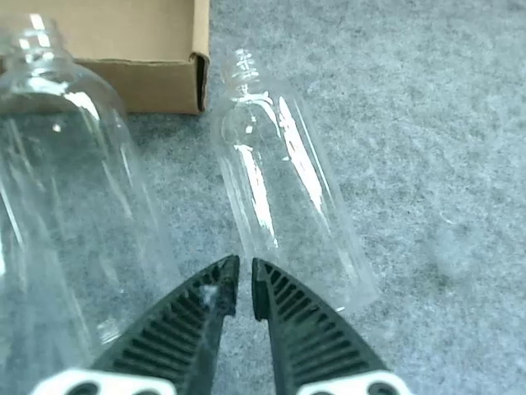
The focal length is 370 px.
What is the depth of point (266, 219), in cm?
16.2
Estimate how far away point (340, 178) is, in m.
0.173
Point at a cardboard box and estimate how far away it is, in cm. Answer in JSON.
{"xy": [146, 45], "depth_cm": 18.0}
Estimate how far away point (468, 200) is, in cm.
18.0
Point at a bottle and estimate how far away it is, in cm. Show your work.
Location: (288, 205)
Endpoints: (230, 205), (329, 167)
Size in pixels = √((329 − 230)² + (205 − 167)²) = 106 px
Physical size ≈ 5.0 cm
Distance from the camera = focal length × physical size / size in pixels = 370 × 5.0 / 106 = 17.5 cm
